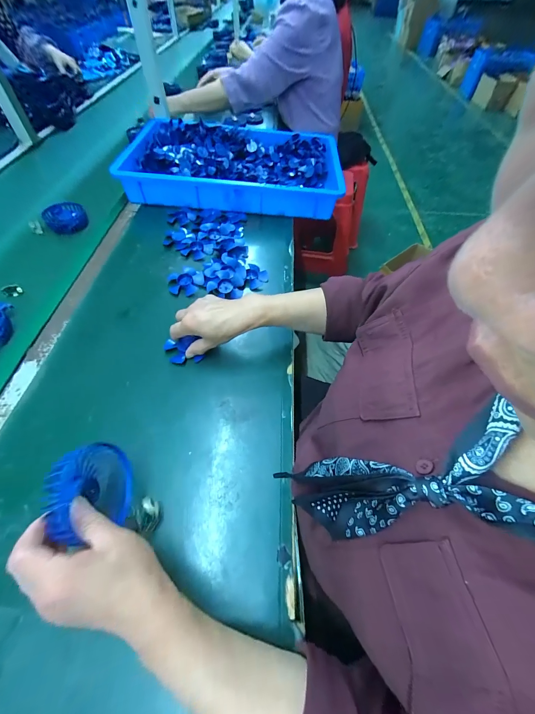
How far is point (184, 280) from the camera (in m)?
0.552
